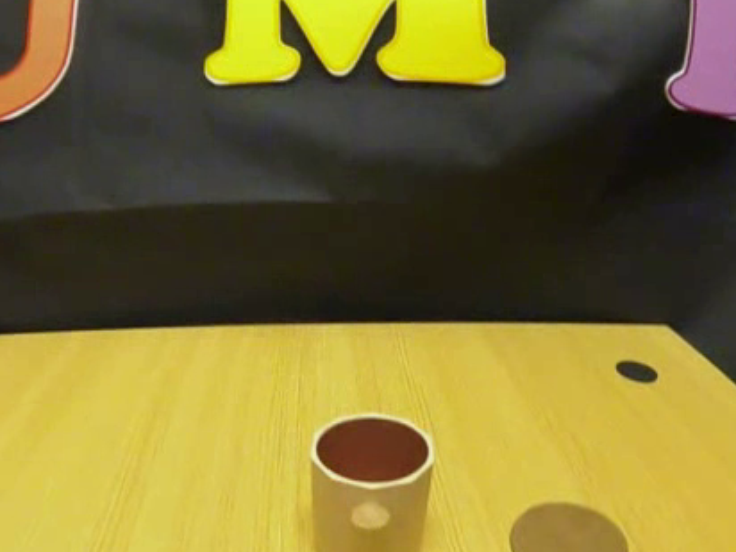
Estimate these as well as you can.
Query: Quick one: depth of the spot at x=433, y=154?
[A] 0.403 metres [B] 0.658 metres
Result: [B]
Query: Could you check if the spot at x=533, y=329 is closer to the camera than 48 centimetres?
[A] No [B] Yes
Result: [A]
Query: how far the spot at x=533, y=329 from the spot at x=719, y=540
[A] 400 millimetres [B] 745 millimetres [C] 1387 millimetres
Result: [A]
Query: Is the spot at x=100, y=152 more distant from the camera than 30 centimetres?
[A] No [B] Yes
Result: [B]
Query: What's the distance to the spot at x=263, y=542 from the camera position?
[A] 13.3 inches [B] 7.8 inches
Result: [A]
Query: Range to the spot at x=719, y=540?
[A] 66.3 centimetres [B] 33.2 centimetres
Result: [B]
